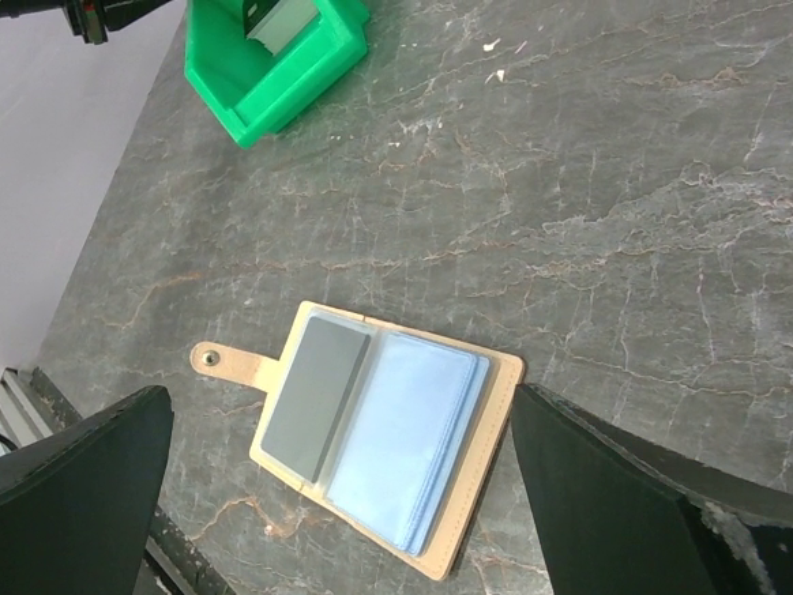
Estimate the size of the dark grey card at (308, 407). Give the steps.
Actual size ≈ 8.6 cm
Opposite edges: (286, 466), (341, 325)
Size in the image = √((341 − 286)² + (466 − 325)²) = 151 px
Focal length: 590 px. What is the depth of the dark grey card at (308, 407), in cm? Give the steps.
Distance = focal length × actual size / size in the image = 590 × 8.6 / 151 = 33.6 cm
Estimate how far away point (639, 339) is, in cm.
23.1
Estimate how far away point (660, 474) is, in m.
0.086
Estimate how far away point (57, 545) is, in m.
0.091
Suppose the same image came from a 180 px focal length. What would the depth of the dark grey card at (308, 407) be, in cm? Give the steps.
Distance = focal length × actual size / size in the image = 180 × 8.6 / 151 = 10.3 cm
